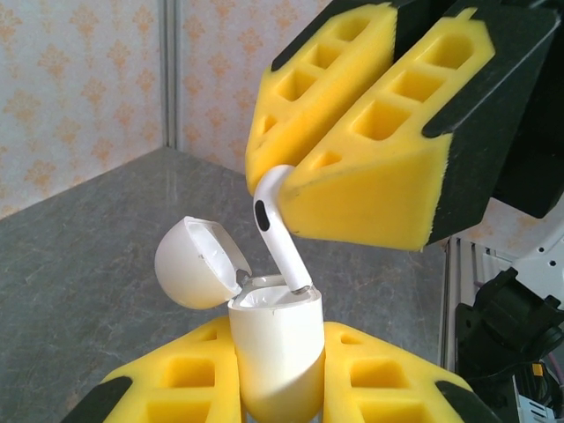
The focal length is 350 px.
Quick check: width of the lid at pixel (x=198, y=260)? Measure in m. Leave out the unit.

0.019

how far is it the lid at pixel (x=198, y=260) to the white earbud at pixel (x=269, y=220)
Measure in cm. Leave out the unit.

2.0

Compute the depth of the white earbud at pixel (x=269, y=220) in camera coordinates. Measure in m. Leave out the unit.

0.083

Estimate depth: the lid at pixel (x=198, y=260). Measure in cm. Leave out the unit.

7.1

